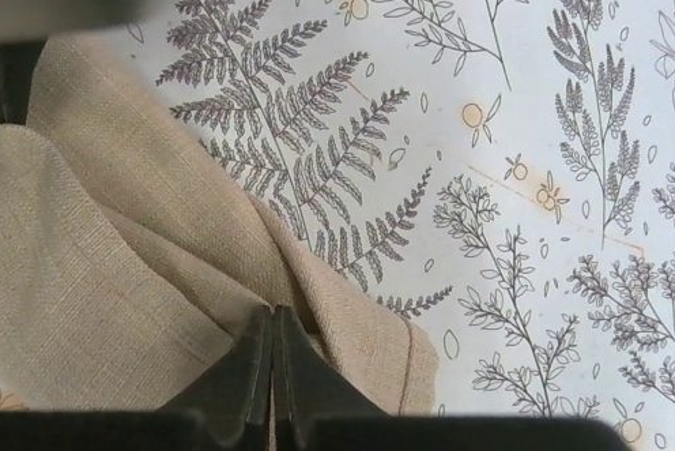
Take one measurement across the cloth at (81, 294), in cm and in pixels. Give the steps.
True span ~ 9.3 cm
Edges: (4, 381), (206, 154)
Span in the image = sqrt((206 - 4)**2 + (381 - 154)**2) = 304 px
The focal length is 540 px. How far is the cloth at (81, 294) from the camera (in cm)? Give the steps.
Depth = focal length * true span / span in the image = 540 * 9.3 / 304 = 16.5 cm
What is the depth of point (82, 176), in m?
0.16
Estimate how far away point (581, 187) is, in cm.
20.0
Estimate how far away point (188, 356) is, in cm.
15.8
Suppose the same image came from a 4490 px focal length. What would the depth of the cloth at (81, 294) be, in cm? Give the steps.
Depth = focal length * true span / span in the image = 4490 * 9.3 / 304 = 137.4 cm
